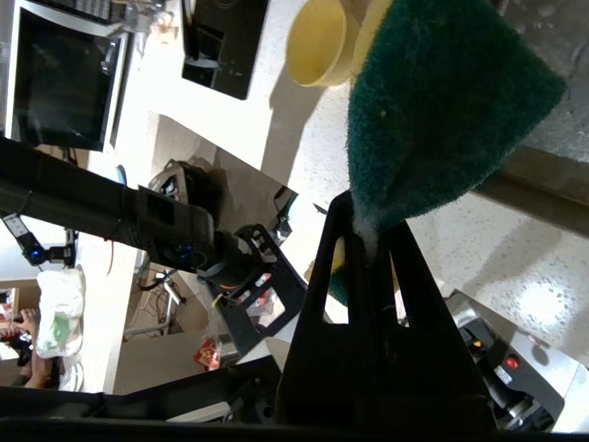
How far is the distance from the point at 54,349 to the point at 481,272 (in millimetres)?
1687

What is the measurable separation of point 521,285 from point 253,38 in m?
0.65

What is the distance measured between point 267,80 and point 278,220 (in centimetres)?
136.0

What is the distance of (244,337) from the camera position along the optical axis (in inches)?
25.64

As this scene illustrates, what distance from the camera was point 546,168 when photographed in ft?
1.69

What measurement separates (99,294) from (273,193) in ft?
3.12

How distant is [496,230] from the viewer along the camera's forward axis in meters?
0.37

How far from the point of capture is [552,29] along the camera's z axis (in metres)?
0.52

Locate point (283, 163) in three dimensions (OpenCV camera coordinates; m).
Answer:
(-0.017, -0.096, 0.672)

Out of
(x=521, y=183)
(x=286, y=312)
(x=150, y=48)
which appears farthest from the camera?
(x=150, y=48)

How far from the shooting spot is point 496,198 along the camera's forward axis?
1.260ft

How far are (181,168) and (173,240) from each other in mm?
2001

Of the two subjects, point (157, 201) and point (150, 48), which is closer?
point (157, 201)

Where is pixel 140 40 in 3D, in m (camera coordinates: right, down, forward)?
(-0.449, -0.530, 1.197)

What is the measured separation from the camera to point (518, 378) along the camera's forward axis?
2.977 ft

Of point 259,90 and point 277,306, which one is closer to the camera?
point 277,306

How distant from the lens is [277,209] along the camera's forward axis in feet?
6.81

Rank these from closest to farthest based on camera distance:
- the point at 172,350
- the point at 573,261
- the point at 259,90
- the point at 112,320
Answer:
the point at 573,261 < the point at 259,90 < the point at 112,320 < the point at 172,350

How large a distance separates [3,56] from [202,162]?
143.9cm

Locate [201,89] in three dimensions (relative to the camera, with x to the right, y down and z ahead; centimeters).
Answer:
(-21.0, -30.1, 92.7)

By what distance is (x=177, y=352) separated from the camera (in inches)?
79.67

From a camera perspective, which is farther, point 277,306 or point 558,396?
point 558,396

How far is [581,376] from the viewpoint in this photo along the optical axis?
0.80 meters
